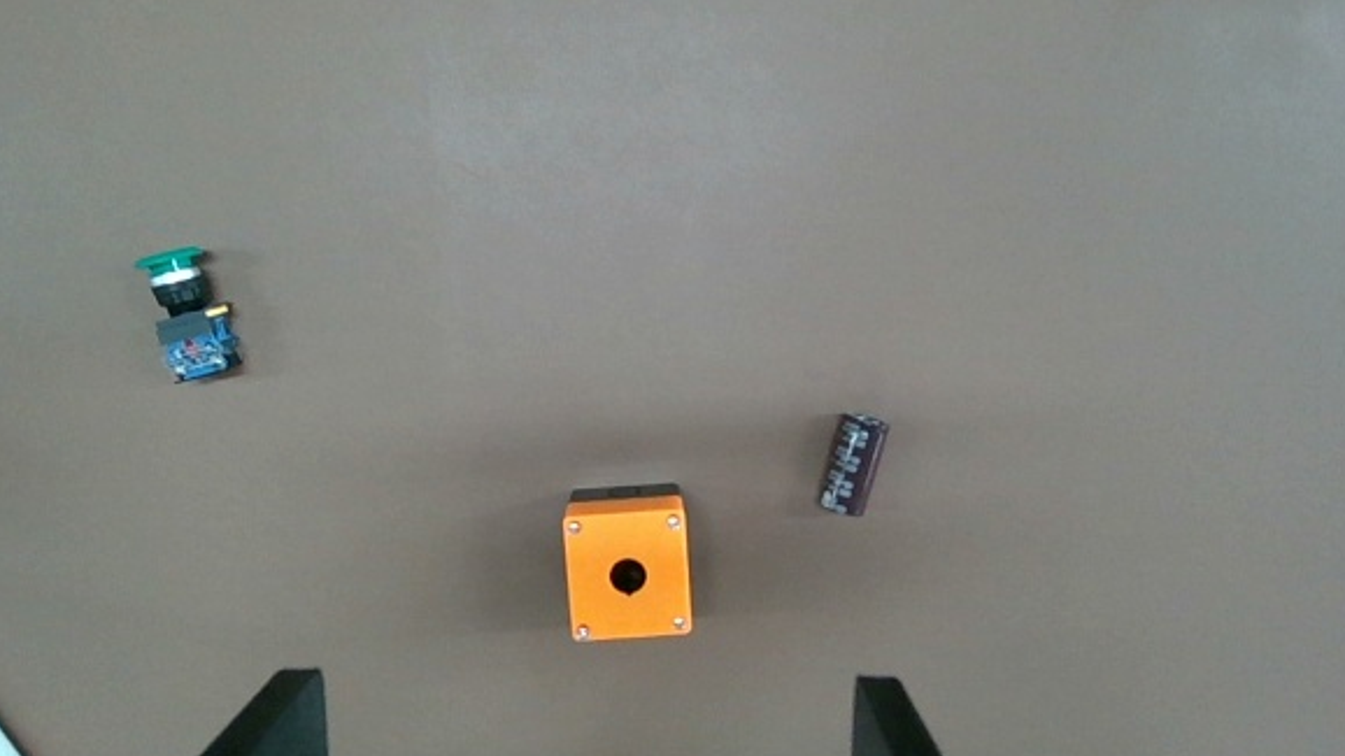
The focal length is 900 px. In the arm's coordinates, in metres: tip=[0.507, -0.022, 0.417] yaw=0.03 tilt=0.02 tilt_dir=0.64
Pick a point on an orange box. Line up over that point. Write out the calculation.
Orange box: at (622, 531)
Where the gripper would land: (625, 394)
Offset right in the image ~ -0.003 m
Offset up in the image ~ -0.074 m
Image right, in the arm's axes = (cos(yaw), sin(yaw)) = (cos(0.03), sin(0.03)) = (1.000, 0.030)
Image up, in the arm's axes = (-sin(yaw), cos(yaw)) = (-0.030, 1.000)
Move = offset right * image right + offset up * image up = -0.003 * (1.000, 0.030) + (-0.074) * (-0.030, 1.000) = (-0.001, -0.074) m
Goal = tip + move = (0.507, -0.022) + (-0.001, -0.074) = (0.506, -0.096) m
Length of the move = sqrt((-0.001)**2 + (-0.074)**2) = 0.074 m
Lined up to begin with (within 0.02 m)? 0.074 >= 0.02, so no
